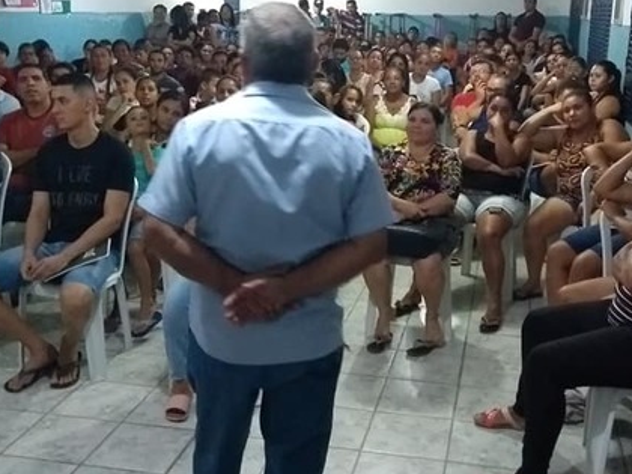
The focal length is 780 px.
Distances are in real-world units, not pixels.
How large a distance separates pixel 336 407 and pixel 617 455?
94cm

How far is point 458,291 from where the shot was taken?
4.00 meters

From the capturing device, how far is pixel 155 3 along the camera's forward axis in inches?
455

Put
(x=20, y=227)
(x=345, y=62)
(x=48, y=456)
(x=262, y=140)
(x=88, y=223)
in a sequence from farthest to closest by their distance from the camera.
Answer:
(x=345, y=62)
(x=20, y=227)
(x=88, y=223)
(x=48, y=456)
(x=262, y=140)

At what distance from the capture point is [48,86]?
12.8 feet

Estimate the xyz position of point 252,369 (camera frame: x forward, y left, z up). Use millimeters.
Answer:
(1566, 127, -263)

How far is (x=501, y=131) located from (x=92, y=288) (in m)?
2.16

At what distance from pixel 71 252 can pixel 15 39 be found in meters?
5.76

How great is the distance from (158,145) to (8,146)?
809 millimetres

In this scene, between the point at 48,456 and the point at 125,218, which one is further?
the point at 125,218

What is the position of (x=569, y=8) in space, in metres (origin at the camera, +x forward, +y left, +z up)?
(13.10, -4.34, 3.91)

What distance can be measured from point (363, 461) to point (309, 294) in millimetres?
1127

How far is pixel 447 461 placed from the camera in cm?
245

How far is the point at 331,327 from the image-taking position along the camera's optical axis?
1.60 metres

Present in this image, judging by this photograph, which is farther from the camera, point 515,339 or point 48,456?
point 515,339

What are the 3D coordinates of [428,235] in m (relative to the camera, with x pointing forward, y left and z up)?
(3.20, -0.46, 0.01)

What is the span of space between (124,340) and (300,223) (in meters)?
2.06

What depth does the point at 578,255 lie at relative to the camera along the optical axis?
121 inches

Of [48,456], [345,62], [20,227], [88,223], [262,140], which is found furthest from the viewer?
[345,62]

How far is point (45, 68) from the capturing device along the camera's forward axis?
614 centimetres

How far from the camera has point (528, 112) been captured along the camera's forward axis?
227 inches

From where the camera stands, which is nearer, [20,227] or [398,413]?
[398,413]

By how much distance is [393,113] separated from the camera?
4.75m
